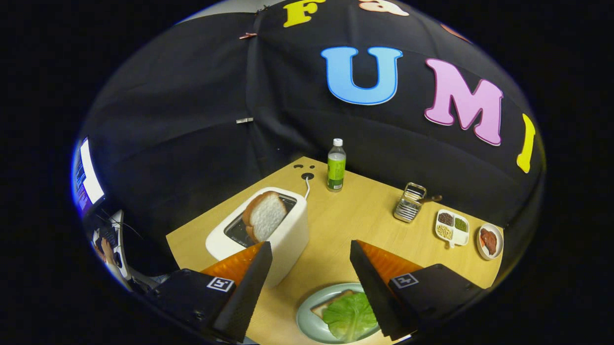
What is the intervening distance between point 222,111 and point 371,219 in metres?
0.917

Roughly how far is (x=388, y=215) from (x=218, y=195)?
0.908m

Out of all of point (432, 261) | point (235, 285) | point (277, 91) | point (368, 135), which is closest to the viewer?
point (235, 285)

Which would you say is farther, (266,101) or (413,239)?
(266,101)

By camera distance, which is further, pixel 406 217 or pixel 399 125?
pixel 399 125

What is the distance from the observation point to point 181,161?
0.645m

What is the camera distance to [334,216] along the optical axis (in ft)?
1.606

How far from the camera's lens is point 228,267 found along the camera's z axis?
85 mm

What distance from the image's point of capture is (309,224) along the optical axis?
464 millimetres

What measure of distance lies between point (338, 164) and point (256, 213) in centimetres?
38.2

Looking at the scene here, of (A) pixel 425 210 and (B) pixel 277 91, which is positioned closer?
(A) pixel 425 210

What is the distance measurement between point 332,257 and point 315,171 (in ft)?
1.601

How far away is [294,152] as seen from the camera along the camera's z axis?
0.955 metres

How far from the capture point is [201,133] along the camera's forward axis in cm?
69.8

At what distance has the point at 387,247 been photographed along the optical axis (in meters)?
0.360

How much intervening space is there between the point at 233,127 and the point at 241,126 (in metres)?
0.055

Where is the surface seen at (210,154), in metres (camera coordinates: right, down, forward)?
(-0.533, -0.120, 0.777)

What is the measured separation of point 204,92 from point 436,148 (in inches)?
43.28

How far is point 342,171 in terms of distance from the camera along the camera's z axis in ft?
1.878

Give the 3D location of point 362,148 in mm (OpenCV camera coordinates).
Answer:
(245, -123, 679)

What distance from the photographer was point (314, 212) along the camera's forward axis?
0.516 metres

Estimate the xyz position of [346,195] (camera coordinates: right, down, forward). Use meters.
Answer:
(0.150, 0.098, 0.588)

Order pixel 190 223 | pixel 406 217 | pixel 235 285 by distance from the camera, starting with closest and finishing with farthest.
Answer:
pixel 235 285, pixel 406 217, pixel 190 223
